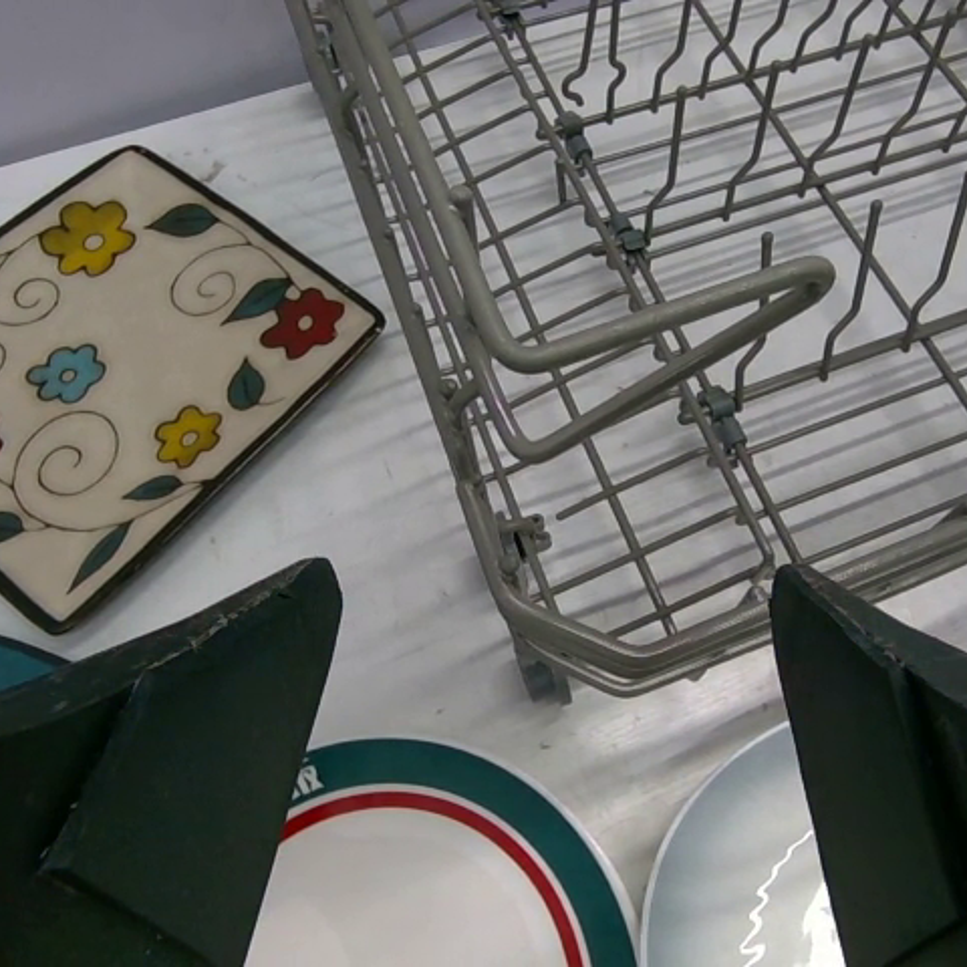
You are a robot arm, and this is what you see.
How far should the end effector advance along its axis to be level with the rack @ [615, 196]? Tell me briefly.
Answer:
Around 0.324 m to go.
Horizontally speaking, is the cream floral plate @ [140, 333] right of the tool tip?
Answer:
No.
How far ahead, along the approach direction, is the cream floral plate @ [140, 333] from the gripper fingers? Tell me briefly.
Answer:
Around 0.237 m forward.
Relative to the hand, does the white oval plate @ [736, 887] fall on the left or right? Tell me briefly.
Answer:
From what I can see, right.
side-to-side offset of the rack @ [615, 196] from fingertips
Tell me briefly.
Answer:
0.023 m to the right, roughly.
